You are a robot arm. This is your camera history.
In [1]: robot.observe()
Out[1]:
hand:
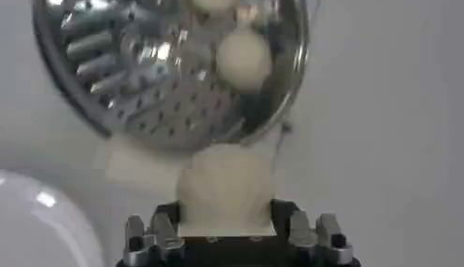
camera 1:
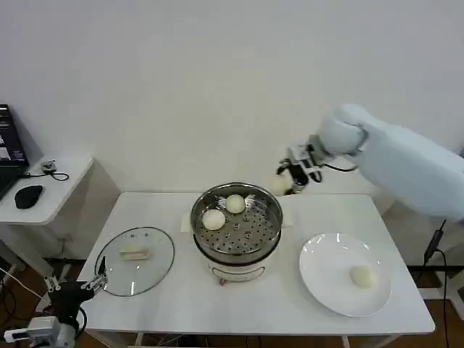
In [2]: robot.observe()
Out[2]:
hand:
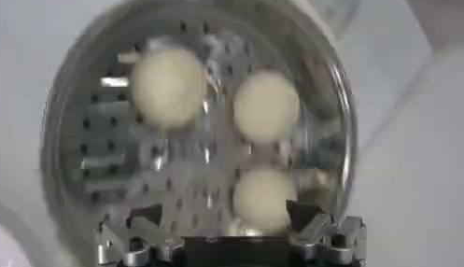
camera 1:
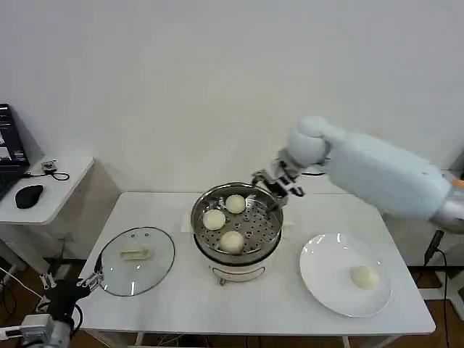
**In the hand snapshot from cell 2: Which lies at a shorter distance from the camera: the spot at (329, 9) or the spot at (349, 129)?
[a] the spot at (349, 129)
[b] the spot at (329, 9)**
a

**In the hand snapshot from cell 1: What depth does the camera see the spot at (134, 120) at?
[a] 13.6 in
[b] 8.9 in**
a

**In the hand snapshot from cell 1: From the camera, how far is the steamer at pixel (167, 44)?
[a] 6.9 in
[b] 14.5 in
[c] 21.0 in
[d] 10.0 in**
b

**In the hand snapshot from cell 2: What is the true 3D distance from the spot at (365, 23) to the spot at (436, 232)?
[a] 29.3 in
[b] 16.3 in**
b

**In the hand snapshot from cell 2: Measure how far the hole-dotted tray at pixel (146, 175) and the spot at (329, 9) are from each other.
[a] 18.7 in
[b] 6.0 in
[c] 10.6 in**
a

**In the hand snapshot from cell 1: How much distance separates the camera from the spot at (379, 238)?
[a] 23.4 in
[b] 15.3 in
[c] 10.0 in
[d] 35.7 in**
a

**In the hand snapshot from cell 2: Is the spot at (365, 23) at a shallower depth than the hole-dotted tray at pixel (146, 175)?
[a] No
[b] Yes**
a

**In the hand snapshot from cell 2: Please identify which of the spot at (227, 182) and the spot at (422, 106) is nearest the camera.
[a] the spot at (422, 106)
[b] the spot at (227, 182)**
b

